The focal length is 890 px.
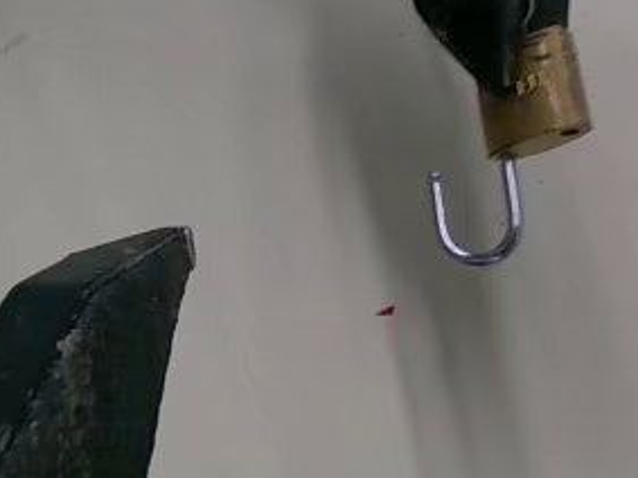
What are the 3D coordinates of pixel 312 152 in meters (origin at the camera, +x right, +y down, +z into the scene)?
(-0.002, -0.030, 0.304)

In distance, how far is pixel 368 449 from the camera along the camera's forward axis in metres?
0.255

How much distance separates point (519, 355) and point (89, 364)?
0.725 ft

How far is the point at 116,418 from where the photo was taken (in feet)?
0.269

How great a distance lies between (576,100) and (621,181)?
0.148 meters

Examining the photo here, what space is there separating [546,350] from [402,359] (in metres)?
0.048

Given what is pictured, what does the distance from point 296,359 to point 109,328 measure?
18.6cm

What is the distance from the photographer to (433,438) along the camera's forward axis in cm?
26.0

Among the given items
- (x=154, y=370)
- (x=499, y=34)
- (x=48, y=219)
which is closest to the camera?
(x=154, y=370)

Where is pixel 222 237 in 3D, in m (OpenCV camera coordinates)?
(-0.029, -0.001, 0.280)

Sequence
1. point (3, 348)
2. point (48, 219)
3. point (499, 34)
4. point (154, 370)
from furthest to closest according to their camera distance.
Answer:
1. point (48, 219)
2. point (499, 34)
3. point (154, 370)
4. point (3, 348)

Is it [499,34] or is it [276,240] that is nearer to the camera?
[499,34]

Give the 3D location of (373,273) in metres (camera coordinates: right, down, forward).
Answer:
(0.018, 0.011, 0.284)

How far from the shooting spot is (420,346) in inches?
10.79

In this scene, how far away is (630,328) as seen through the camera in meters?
0.292

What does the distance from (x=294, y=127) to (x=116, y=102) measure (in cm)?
5.9

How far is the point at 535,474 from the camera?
0.260 meters

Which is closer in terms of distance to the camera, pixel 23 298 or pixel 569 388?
pixel 23 298

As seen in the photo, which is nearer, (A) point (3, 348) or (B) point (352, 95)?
(A) point (3, 348)

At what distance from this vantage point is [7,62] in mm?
301

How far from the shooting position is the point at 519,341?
28.2 cm

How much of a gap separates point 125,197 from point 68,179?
1.8 cm

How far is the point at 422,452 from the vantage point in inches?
10.13
